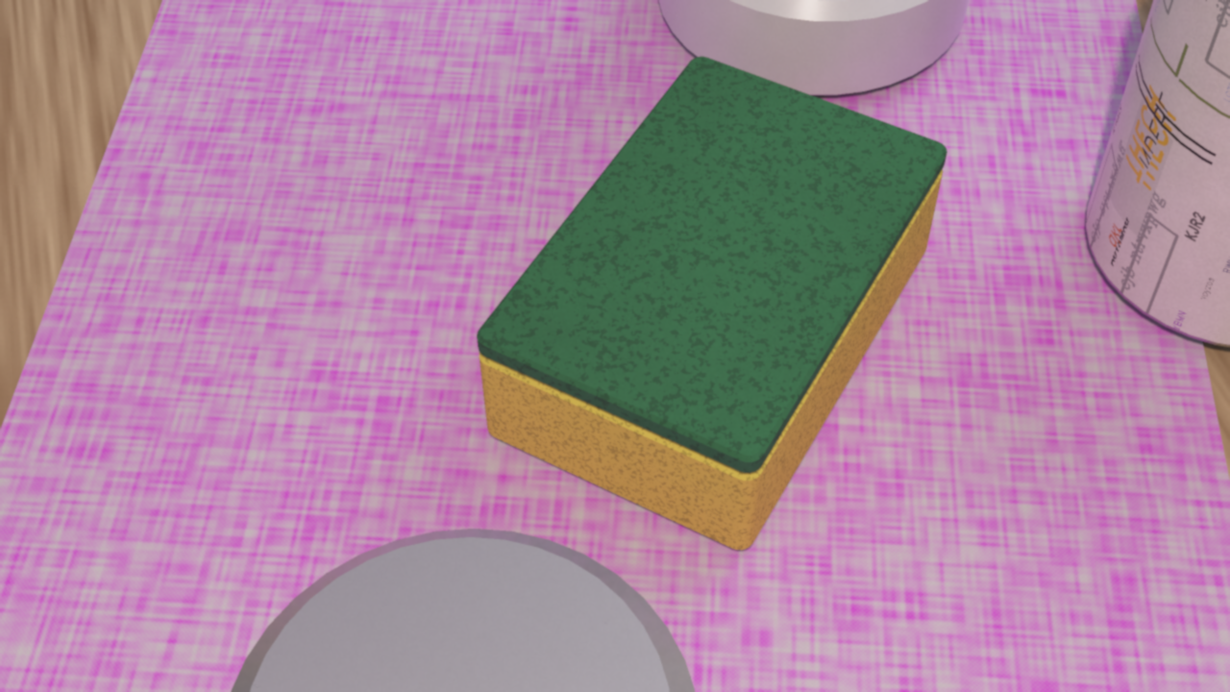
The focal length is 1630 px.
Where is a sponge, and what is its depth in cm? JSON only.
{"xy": [711, 298], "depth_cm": 37.4}
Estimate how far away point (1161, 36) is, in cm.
37.2
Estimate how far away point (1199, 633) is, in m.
0.363
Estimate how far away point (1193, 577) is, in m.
0.372
